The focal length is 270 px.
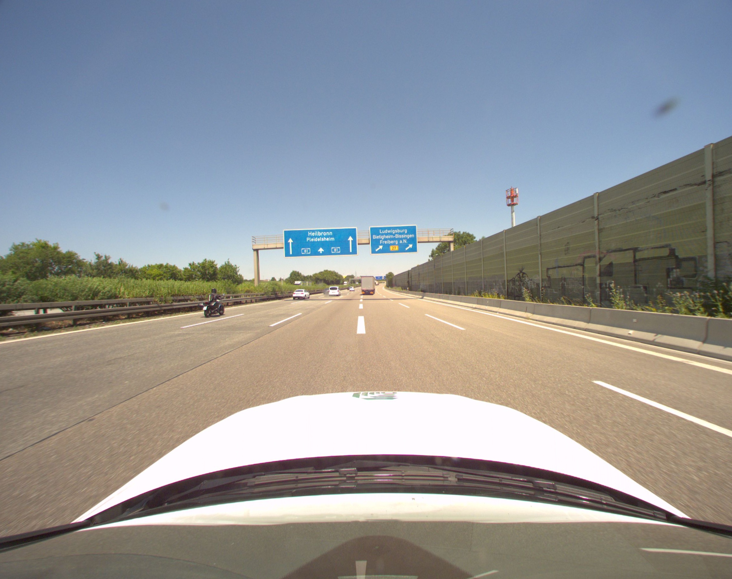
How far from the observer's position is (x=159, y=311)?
17.1 m

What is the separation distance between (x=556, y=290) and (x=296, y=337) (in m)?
13.6

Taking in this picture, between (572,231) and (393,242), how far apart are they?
22.5 metres

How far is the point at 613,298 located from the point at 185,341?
13997 millimetres

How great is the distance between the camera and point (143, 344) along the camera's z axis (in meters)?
7.77

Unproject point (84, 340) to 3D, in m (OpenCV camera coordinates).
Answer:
(-8.82, 1.59, 8.43)

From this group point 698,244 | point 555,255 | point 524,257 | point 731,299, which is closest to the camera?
point 731,299

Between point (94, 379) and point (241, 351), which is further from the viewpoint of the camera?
point (241, 351)

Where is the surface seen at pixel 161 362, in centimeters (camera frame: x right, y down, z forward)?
(-443, 156, 580)

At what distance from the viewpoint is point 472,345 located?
715 cm

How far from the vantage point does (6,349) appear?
23.4ft

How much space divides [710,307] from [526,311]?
768 centimetres

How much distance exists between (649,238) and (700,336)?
4684mm

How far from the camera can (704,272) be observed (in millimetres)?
7952

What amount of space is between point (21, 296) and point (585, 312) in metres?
20.9

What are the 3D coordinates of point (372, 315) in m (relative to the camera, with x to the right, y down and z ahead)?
(0.07, 1.55, 15.68)

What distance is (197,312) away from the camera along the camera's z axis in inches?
546

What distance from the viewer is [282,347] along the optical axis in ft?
23.7

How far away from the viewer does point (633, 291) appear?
1021 cm

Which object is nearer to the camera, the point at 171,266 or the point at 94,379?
the point at 94,379

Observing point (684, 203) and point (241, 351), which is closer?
point (241, 351)

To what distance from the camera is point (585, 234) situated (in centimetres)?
1244

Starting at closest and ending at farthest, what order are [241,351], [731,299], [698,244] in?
1. [241,351]
2. [731,299]
3. [698,244]
